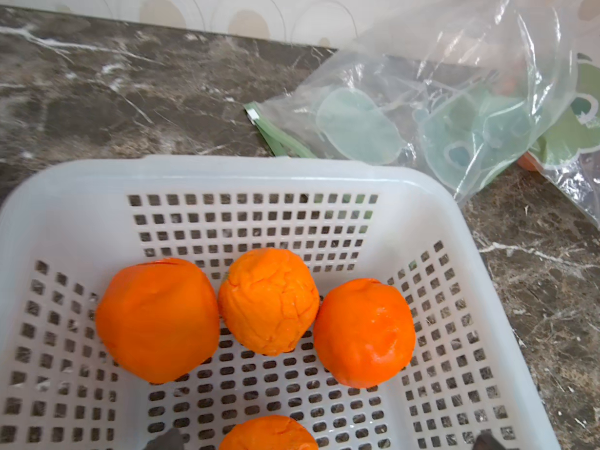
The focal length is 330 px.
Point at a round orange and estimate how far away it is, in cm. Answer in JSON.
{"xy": [364, 327], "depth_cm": 21.1}
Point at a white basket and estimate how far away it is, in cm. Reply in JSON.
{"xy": [45, 419], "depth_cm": 15.4}
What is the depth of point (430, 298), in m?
0.24
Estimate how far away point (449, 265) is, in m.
0.22
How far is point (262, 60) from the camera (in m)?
0.42
